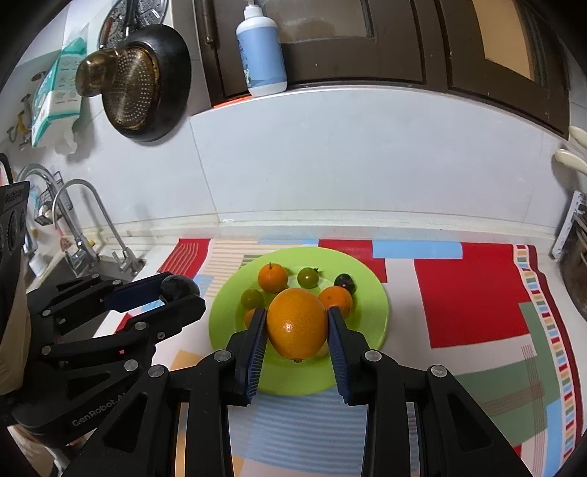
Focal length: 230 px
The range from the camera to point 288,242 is 14.4 in.
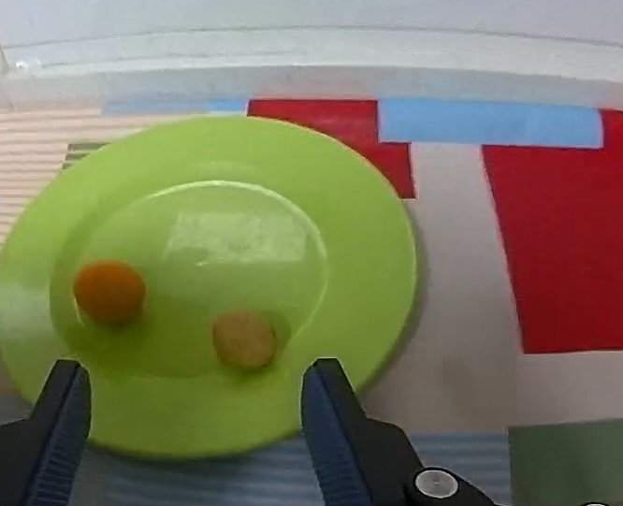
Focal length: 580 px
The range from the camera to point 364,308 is 10.3 in.
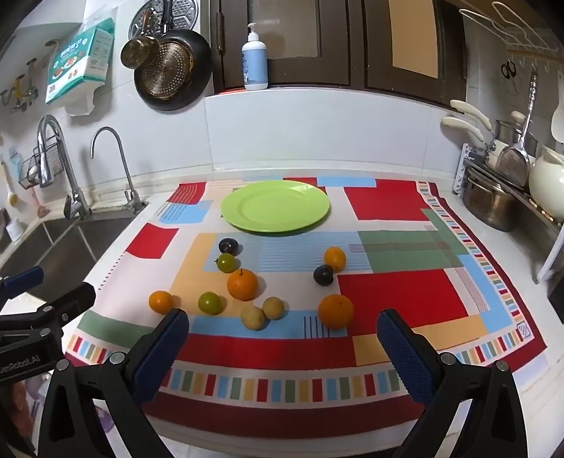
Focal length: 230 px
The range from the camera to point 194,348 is 8.5 in.
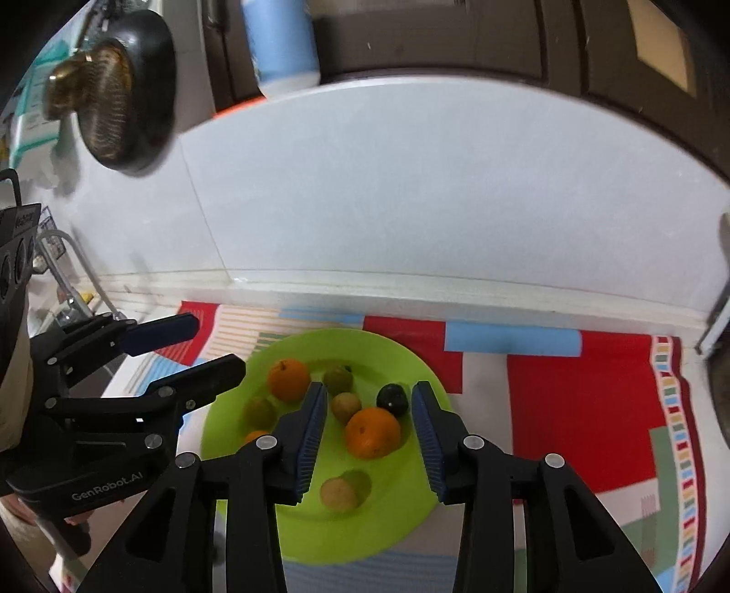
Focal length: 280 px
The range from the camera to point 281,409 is 9.3 in.
